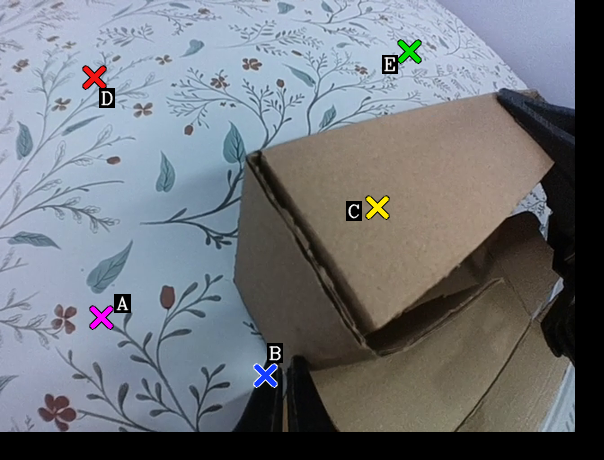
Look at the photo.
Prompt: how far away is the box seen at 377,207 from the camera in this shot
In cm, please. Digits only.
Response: 7.5

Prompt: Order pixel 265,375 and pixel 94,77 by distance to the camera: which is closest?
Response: pixel 265,375

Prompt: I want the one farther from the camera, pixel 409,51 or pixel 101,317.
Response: pixel 409,51

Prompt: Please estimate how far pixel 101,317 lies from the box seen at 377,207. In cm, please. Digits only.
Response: 12.8

